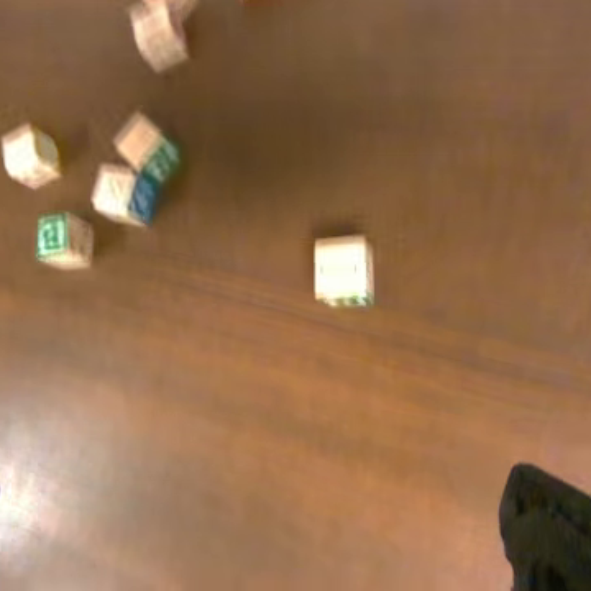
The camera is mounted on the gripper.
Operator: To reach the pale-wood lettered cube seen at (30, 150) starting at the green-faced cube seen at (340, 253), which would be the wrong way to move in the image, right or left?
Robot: right
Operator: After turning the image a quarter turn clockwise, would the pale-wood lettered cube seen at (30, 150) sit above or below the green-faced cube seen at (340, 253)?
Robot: above
